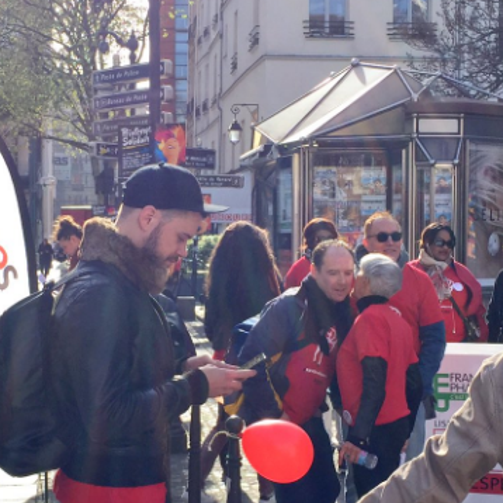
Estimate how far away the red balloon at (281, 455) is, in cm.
289.3
